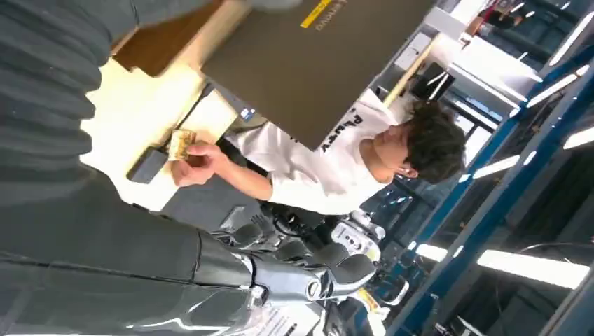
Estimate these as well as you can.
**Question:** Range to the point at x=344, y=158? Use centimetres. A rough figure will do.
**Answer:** 102

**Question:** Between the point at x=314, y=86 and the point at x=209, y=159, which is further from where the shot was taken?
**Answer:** point at x=209, y=159

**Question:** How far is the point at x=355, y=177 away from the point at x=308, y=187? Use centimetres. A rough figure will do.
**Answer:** 17

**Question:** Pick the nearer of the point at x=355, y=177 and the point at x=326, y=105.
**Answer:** point at x=326, y=105

